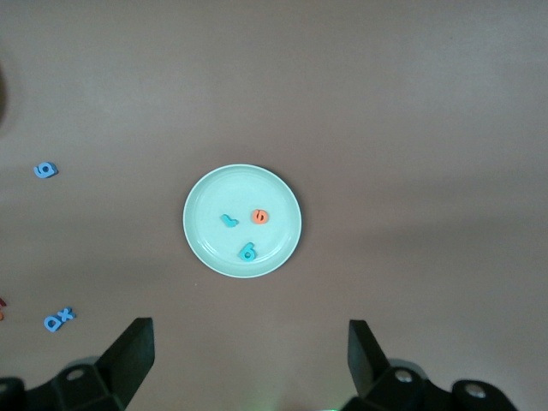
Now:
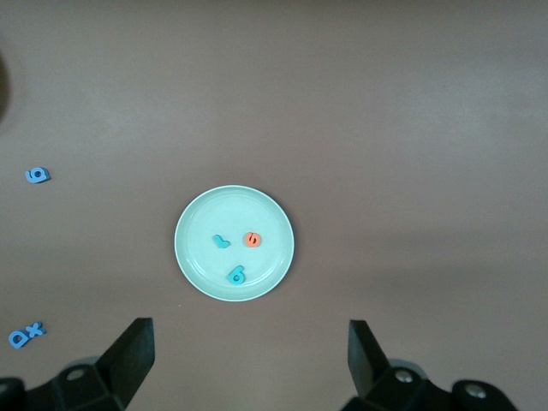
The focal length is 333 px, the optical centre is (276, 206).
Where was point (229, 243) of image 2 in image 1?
[237, 222]
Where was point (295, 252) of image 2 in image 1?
[303, 224]
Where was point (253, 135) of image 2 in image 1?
[250, 111]
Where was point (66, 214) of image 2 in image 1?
[78, 205]
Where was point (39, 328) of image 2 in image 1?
[69, 313]
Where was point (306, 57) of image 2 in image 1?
[299, 21]
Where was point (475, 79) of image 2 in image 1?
[486, 25]
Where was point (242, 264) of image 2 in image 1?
[252, 241]
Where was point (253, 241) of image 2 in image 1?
[261, 217]
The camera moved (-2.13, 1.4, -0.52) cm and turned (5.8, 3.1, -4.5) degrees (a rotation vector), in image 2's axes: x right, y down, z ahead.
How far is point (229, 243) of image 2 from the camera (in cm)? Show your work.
Match in image 1: (237, 222)
Lens distortion: small
Corrected for the turn = (237, 222) rotated by (-5.8, -3.1, 4.5) degrees = (216, 252)
Disparity in x = 216 - 229 = -13 px
Pixels from centre = 216 - 276 = -60 px
Depth = (focal length × move right - pixels from centre × move ahead) / disparity = (333 × (-2.13) - (-60) × (-0.52)) / (-13) = (-709.29 - 31.2) / (-13) = -740.49 / (-13) = 57.0 cm
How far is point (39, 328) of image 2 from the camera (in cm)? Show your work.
Match in image 1: (69, 313)
Lens distortion: small
Corrected for the turn = (69, 313) rotated by (-5.8, -3.1, 4.5) degrees = (25, 338)
Disparity in x = 25 - 39 = -14 px
Pixels from centre = 25 - 276 = -251 px
Depth = (focal length × move right - pixels from centre × move ahead) / disparity = (333 × (-2.13) - (-251) × (-0.52)) / (-14) = (-709.29 - 130.52) / (-14) = -839.81 / (-14) = 60.0 cm
